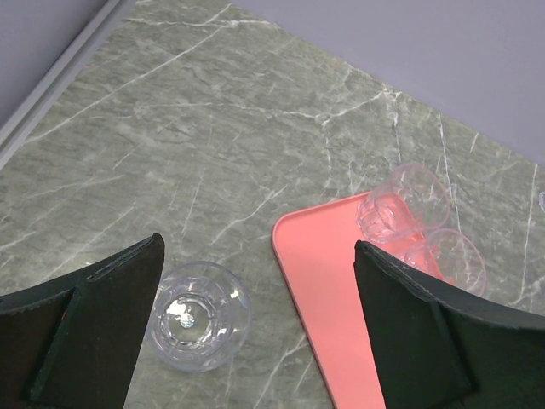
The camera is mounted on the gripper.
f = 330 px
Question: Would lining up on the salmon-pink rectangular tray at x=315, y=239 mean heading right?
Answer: yep

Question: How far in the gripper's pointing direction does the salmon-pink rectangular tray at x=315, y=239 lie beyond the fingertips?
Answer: 15.7 cm

